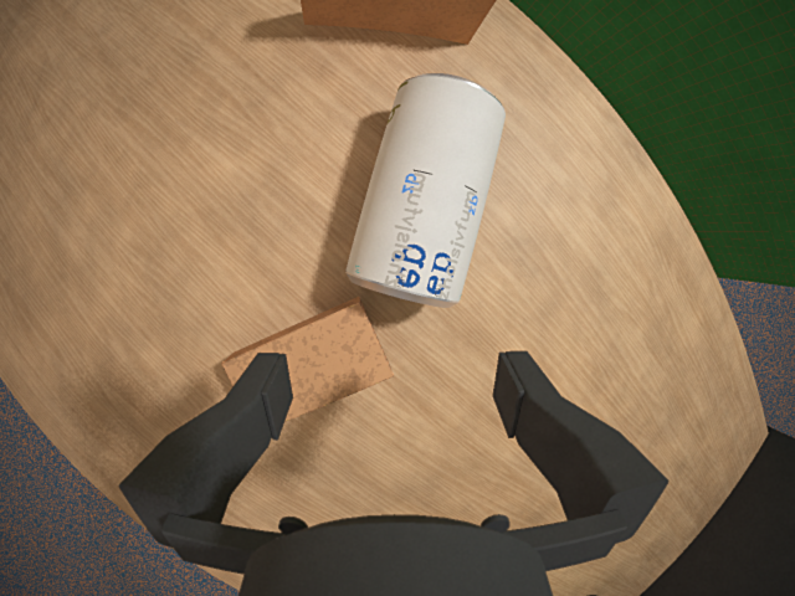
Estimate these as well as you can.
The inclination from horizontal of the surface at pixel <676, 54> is 90 deg.
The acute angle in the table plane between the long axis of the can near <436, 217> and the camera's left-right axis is 75 deg.
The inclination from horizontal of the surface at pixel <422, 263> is 2 deg.
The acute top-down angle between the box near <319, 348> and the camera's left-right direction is 23 deg.
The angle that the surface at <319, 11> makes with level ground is 90 deg.
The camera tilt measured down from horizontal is 80 deg.
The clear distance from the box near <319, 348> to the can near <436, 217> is 1.1 centimeters.
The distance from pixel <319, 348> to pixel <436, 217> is 10.1 centimeters.
